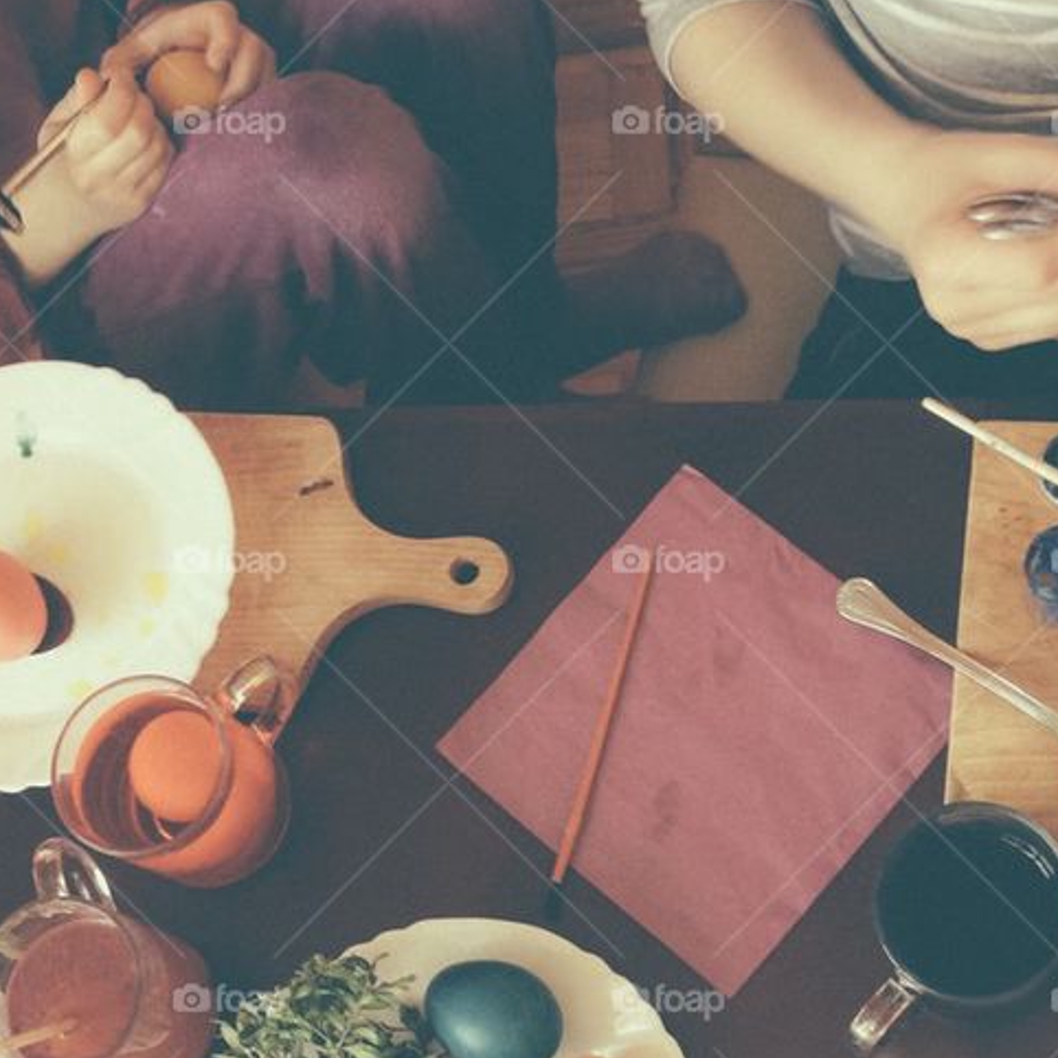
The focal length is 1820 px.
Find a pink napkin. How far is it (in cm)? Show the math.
Position in the image: (710, 729)
Opposite edges: (653, 501), (762, 962)
Apparent size = √((762 − 653)² + (962 − 501)²) = 474 px
Real size ≈ 21.0 cm
Depth = focal length × real size / apparent size = 1820 × 21.0 / 474 = 80.6 cm
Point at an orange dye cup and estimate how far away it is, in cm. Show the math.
Position in the image: (178, 775)
Opposite edges: (55, 782), (282, 769)
Apparent size = √((282 − 55)² + (782 − 769)²) = 227 px
Real size ≈ 9.4 cm
Depth = focal length × real size / apparent size = 1820 × 9.4 / 227 = 75.4 cm
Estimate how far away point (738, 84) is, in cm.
88.1
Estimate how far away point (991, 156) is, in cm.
82.3
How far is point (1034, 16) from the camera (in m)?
0.83
